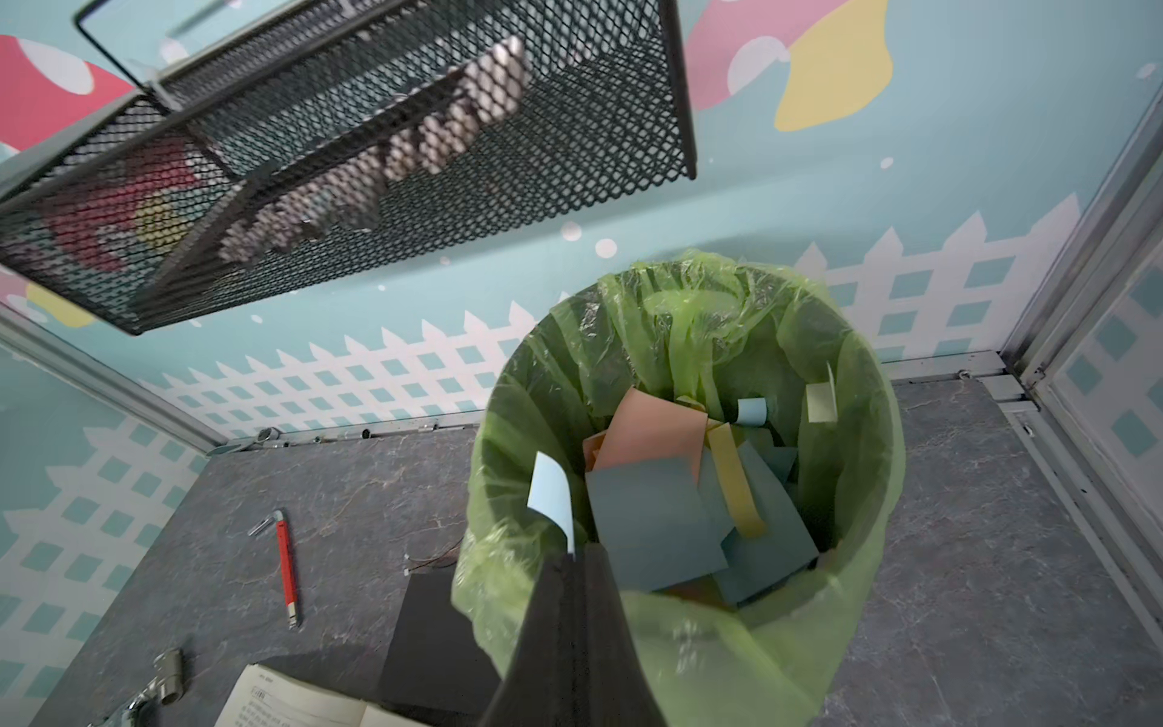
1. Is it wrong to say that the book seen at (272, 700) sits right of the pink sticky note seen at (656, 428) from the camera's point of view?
yes
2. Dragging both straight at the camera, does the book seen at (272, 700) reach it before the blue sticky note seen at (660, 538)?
no
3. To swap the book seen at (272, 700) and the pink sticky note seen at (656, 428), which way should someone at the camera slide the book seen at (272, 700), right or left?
right
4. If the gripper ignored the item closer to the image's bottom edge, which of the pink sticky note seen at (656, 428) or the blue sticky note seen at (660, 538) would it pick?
the pink sticky note
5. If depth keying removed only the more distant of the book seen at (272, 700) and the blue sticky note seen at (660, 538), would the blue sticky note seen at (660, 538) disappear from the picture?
no
